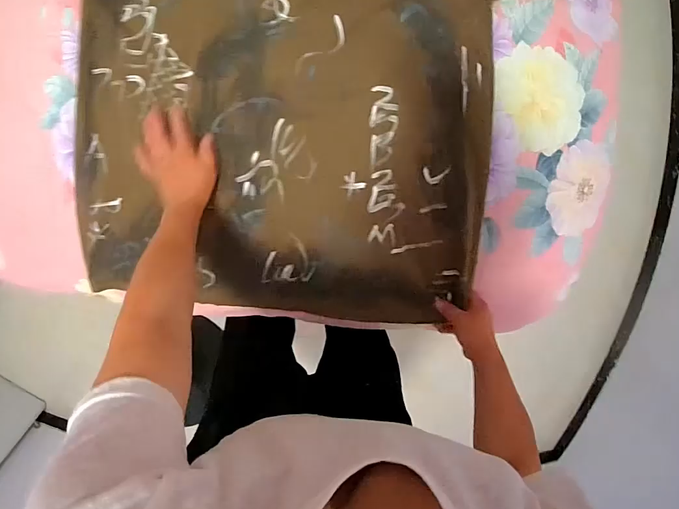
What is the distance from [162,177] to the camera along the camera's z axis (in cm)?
50.8

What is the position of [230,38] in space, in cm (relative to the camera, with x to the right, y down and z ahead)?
(-13.8, -28.9, 46.1)

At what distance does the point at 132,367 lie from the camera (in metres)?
0.30

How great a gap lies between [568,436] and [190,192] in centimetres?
181.4

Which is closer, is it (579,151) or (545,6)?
(545,6)

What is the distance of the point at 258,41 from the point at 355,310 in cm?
42.7

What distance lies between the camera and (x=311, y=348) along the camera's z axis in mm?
806

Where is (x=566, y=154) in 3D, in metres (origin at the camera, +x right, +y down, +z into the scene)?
(0.348, -0.132, 0.514)

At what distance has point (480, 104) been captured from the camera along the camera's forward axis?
48.9cm

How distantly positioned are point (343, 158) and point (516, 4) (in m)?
0.34

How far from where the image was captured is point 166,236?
423 mm

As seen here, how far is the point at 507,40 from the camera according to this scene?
0.45 metres

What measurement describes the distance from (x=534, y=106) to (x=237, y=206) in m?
0.46

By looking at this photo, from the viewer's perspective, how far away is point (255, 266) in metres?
0.60

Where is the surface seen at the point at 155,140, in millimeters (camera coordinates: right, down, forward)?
(-253, -157, 494)

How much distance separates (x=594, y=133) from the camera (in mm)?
499

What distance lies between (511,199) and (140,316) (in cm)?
50.9

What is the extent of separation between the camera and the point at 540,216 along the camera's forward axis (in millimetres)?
562

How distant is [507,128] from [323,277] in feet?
1.14
